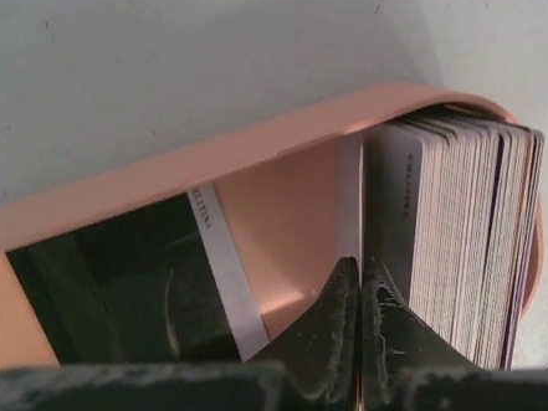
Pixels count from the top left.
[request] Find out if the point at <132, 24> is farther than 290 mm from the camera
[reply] no
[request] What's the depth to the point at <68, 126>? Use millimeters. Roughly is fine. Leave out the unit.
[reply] 169
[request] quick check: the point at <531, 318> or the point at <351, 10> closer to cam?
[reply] point at <351, 10>
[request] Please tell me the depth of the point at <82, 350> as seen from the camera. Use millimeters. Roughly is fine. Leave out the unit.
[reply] 187
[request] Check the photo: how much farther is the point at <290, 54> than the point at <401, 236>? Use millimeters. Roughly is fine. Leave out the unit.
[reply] 31
